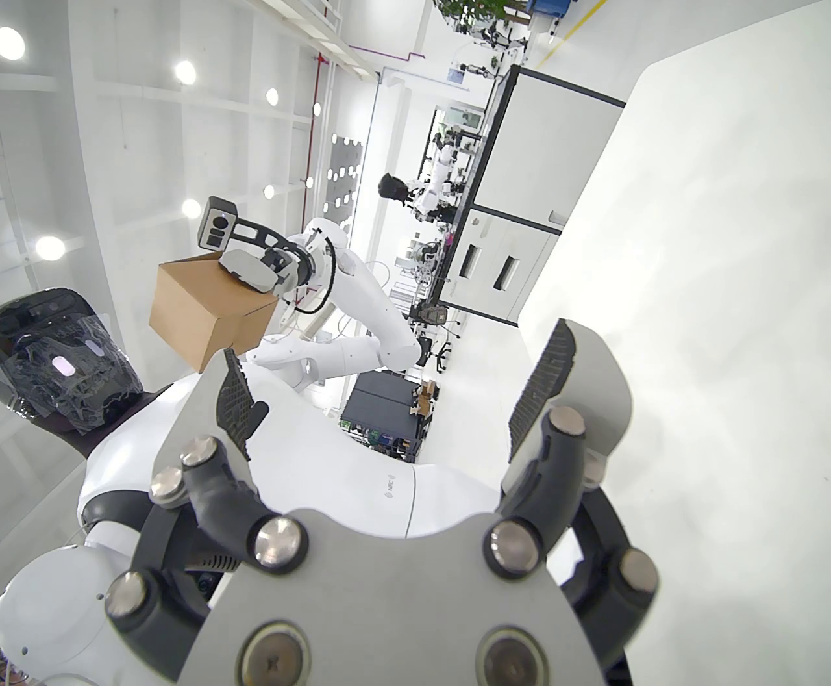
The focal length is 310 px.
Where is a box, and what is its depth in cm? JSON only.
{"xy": [203, 310], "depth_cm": 27.2}
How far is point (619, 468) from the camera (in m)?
0.356
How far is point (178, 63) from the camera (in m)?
3.235
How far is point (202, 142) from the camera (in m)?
3.870
